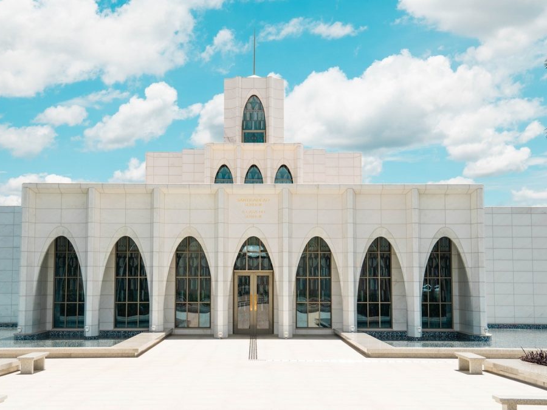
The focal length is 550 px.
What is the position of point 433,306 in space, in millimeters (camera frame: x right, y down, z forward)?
(7059, 4491, 24477)

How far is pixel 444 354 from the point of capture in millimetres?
17513

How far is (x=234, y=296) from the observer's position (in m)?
23.5

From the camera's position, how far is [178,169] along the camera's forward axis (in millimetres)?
32217

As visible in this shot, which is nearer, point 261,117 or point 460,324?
point 460,324

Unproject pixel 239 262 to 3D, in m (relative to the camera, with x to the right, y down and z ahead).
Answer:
(-1.47, 2.47, 23.47)

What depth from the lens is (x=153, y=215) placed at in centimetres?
2245

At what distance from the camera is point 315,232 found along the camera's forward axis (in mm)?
22972

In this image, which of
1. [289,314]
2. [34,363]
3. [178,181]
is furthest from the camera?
[178,181]

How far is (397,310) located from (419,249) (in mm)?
3052

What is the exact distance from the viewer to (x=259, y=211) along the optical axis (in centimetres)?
2281

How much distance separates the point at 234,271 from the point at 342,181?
37.5 ft

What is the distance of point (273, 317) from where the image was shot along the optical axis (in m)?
23.4

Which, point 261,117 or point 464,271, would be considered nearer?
point 464,271

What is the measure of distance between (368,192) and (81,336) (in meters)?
13.2

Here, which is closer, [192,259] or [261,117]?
[192,259]

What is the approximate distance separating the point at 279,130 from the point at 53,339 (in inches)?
699

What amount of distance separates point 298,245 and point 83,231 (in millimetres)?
8975

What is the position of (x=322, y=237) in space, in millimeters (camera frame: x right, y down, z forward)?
(2038, 1341, 22947)

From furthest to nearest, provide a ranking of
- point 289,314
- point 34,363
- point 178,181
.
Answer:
1. point 178,181
2. point 289,314
3. point 34,363

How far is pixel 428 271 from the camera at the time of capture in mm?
24645

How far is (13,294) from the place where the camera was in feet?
90.5

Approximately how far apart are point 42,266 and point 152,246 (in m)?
5.27
